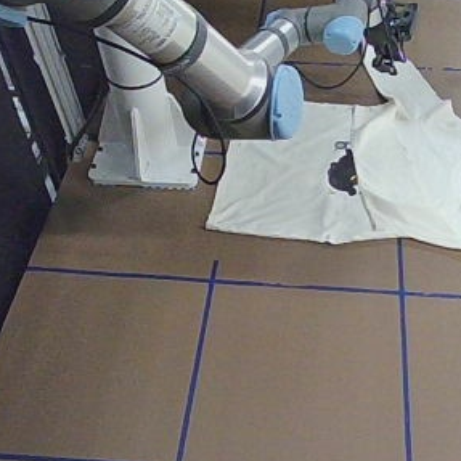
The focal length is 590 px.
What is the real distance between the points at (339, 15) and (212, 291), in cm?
62.0
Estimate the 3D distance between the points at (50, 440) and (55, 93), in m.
0.765
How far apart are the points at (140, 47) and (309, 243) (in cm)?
64.7
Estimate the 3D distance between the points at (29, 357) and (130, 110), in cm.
57.8
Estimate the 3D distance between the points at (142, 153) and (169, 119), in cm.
10.1
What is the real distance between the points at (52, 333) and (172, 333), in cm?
23.9
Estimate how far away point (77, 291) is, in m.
1.237
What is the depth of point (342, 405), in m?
1.090
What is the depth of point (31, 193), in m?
1.363
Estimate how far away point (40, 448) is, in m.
1.040
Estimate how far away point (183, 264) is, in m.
1.274
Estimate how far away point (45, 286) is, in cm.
123.8
